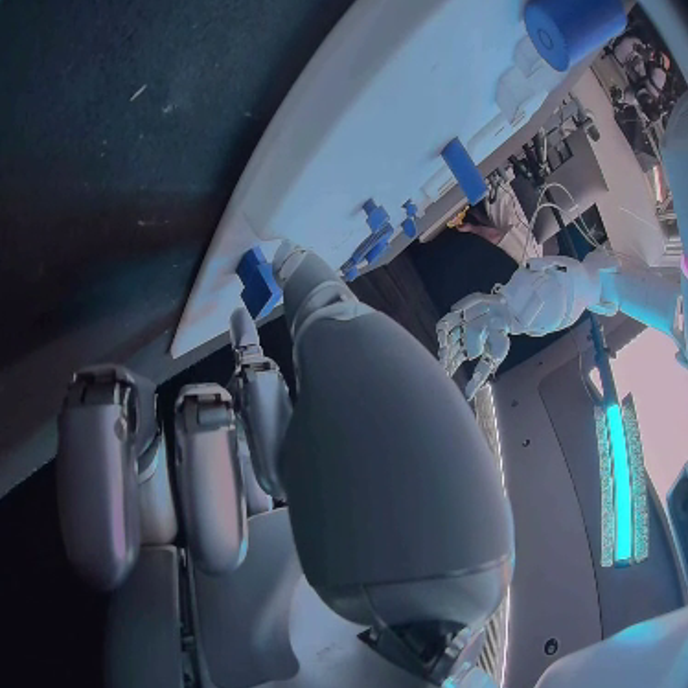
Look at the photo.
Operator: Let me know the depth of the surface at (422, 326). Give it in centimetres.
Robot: 217.4 centimetres
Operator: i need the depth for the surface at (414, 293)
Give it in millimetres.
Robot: 2243 millimetres
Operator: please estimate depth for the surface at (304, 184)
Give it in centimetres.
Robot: 7.9 centimetres
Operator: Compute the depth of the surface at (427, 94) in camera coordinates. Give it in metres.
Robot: 0.076 metres
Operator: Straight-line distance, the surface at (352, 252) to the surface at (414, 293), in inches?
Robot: 82.2 inches
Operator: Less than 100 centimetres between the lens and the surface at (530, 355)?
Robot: no
